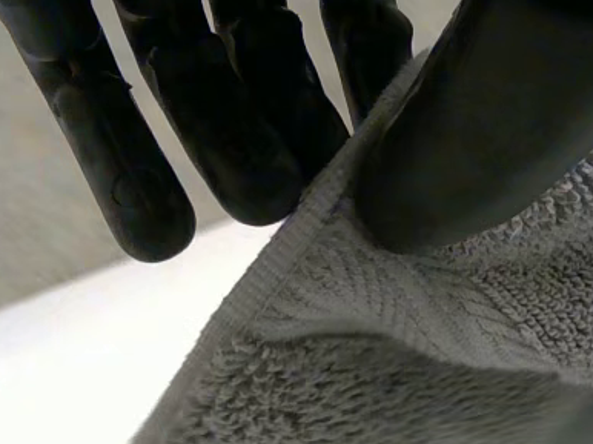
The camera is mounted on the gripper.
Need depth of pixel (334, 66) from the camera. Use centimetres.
71.7 centimetres.
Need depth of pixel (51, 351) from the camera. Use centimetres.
50.3 centimetres.
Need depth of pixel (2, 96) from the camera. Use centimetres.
61.3 centimetres.
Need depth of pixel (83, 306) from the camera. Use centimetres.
58.1 centimetres.
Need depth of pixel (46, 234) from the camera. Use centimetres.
65.1 centimetres.
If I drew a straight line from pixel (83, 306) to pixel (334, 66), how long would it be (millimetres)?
385 millimetres.
